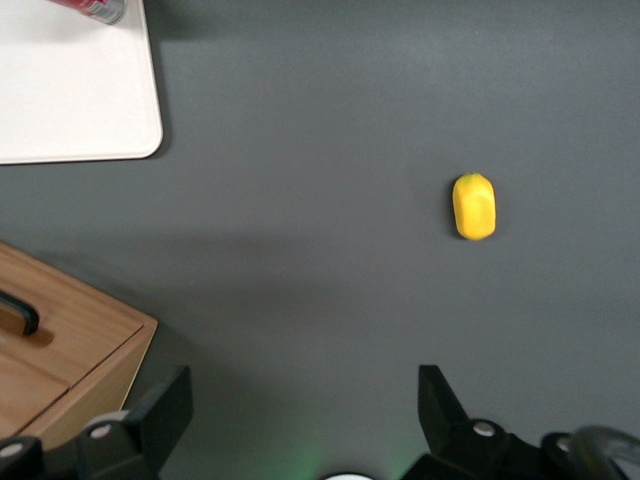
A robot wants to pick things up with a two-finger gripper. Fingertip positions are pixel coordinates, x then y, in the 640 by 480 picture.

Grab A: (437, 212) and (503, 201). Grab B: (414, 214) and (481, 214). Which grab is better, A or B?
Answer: A

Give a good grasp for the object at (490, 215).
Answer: [[444, 208], [496, 202]]

